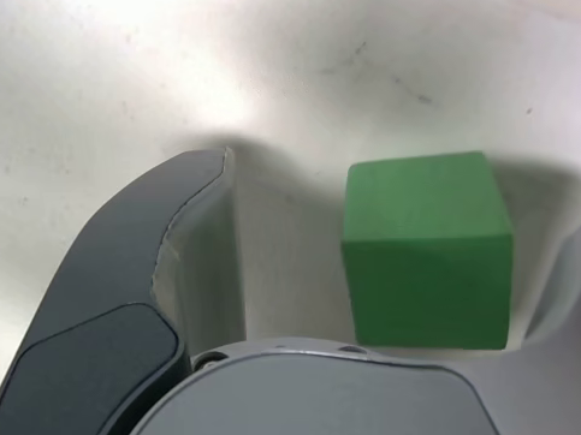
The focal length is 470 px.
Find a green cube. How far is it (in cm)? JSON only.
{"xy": [428, 231], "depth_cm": 11.4}
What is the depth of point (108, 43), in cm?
14.8
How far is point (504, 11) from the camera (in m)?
0.117
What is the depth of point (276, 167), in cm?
15.9
